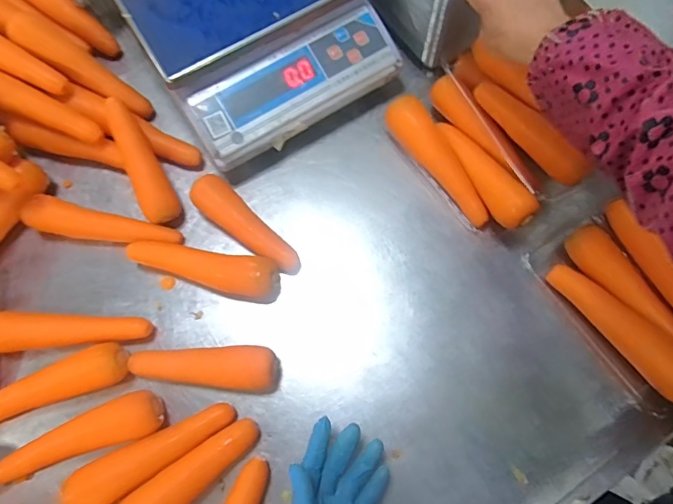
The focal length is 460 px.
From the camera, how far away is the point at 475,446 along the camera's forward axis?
0.495 m

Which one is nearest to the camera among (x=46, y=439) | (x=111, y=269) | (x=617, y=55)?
(x=617, y=55)

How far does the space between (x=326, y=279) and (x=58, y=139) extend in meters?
0.385

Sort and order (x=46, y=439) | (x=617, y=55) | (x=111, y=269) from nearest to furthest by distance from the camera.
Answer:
(x=617, y=55)
(x=46, y=439)
(x=111, y=269)

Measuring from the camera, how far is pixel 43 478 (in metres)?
0.503

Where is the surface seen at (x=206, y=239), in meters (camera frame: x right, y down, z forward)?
(-0.165, -0.016, 0.582)

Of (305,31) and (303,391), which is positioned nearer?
(303,391)

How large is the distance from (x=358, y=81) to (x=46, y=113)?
0.390 meters

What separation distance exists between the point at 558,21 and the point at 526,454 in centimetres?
42.9

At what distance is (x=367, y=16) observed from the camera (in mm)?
588

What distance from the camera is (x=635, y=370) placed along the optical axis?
49.9cm

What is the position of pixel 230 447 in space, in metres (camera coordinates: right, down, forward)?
(-0.110, 0.203, 0.476)

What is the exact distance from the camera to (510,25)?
42.4cm

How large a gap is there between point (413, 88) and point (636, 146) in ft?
1.173

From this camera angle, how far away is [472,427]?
1.642 ft

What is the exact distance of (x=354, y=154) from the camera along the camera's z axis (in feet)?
1.991

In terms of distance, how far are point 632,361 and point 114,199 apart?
64.9cm

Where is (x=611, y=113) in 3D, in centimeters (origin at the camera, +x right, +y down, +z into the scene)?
(21.7, -10.9, 36.1)

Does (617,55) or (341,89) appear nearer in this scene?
(617,55)

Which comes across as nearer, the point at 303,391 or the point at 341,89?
the point at 303,391

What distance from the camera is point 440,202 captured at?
22.90 inches

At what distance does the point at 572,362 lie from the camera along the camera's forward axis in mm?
518

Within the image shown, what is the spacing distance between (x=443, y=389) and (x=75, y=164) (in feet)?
1.808
